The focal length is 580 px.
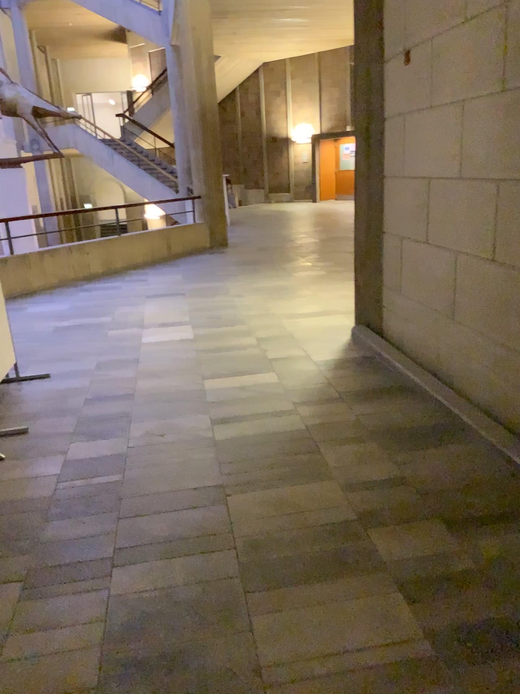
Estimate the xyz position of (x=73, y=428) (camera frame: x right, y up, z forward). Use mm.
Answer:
(-1042, -499, 3234)

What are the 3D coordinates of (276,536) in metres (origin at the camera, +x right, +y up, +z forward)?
(0.07, -0.75, 2.20)

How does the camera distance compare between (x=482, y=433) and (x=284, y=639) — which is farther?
(x=482, y=433)

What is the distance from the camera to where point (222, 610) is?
1.85 m

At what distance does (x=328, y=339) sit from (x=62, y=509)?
2575 millimetres

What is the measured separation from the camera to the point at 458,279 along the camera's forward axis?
10.9 ft

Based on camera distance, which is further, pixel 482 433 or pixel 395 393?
pixel 395 393

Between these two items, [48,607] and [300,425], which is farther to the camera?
[300,425]

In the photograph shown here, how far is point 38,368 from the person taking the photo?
13.9 ft

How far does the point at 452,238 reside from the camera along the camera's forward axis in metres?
3.33

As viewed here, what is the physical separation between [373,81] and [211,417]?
2.69 meters

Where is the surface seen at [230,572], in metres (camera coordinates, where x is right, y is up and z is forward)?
(-0.10, -0.82, 2.03)

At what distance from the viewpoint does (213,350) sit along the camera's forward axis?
4.46 metres

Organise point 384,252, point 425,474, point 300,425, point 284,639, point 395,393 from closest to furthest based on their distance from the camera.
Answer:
point 284,639
point 425,474
point 300,425
point 395,393
point 384,252

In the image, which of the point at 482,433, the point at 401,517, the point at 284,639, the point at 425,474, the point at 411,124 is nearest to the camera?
the point at 284,639

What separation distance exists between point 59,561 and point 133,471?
0.65 m

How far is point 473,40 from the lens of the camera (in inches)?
115

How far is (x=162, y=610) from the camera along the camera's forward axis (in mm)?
1868

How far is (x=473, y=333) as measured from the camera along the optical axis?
10.5ft

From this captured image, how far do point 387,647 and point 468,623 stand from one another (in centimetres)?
27

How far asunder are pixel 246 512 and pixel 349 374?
1.63 meters

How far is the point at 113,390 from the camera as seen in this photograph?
12.4 feet

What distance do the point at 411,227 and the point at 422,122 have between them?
0.67m
